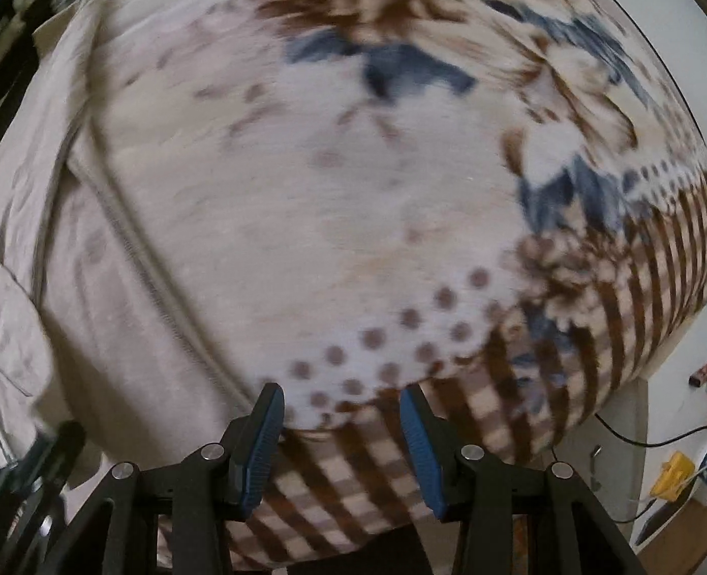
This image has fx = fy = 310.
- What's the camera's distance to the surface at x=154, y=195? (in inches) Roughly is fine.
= 5
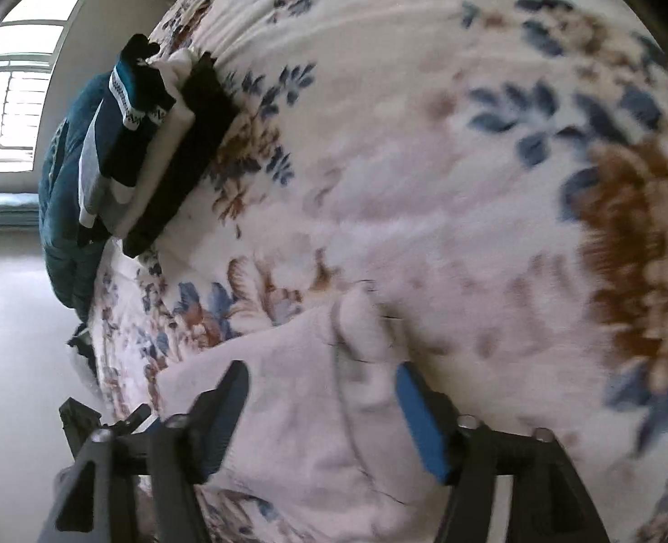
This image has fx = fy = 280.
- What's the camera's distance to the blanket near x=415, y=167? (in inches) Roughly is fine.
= 7
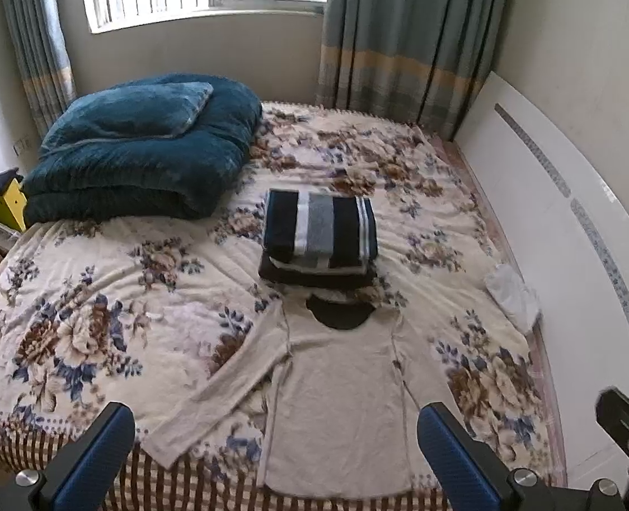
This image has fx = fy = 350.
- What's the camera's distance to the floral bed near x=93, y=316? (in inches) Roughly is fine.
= 27
